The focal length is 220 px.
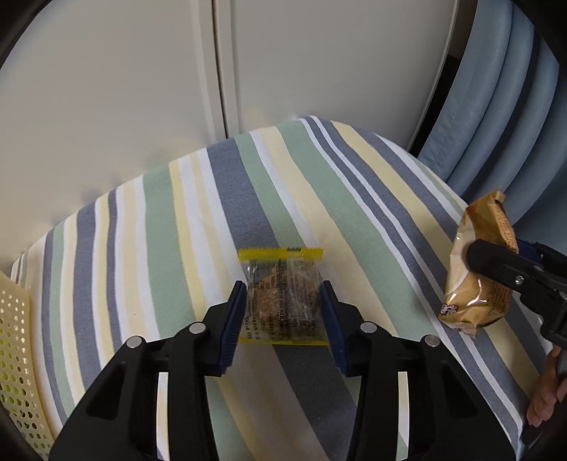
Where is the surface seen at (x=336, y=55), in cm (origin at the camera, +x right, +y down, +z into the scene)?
(6.5, -20.7, 18.6)

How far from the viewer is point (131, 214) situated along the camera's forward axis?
0.549 ft

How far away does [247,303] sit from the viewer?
117mm

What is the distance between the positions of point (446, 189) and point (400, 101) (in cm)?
20.3

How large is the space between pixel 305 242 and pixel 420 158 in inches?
12.17

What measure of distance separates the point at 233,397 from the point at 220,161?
0.648ft

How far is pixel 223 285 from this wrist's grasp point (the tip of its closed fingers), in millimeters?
40

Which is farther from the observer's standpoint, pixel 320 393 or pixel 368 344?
pixel 320 393

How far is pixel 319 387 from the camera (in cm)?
10.7

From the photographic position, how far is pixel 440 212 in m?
0.183

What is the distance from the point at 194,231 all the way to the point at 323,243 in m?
0.099

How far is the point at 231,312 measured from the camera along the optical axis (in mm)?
91

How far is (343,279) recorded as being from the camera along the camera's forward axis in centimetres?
14.6

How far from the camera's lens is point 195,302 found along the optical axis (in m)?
0.133

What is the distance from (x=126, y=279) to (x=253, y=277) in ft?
0.340

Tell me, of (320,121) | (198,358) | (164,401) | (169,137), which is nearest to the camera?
(198,358)

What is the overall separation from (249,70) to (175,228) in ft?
0.536

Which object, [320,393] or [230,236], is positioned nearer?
[320,393]

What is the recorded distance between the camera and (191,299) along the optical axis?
133 millimetres

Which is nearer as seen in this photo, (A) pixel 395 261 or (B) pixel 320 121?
(A) pixel 395 261

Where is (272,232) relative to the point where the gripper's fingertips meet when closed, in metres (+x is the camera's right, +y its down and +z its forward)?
(-0.006, -0.035, 0.035)

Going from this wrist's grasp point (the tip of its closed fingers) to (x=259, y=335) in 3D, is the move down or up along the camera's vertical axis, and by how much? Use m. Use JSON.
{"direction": "down", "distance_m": 0.025}

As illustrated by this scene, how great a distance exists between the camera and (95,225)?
15.8 cm

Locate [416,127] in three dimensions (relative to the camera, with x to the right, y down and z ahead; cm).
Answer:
(30.1, -23.4, 37.7)

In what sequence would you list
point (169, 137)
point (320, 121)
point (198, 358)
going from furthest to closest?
point (320, 121), point (169, 137), point (198, 358)

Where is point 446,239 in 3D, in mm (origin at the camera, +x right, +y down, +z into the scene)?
(159, 6, 166)

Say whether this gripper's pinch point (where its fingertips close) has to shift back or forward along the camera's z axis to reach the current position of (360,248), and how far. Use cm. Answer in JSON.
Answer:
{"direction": "forward", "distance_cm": 3.0}
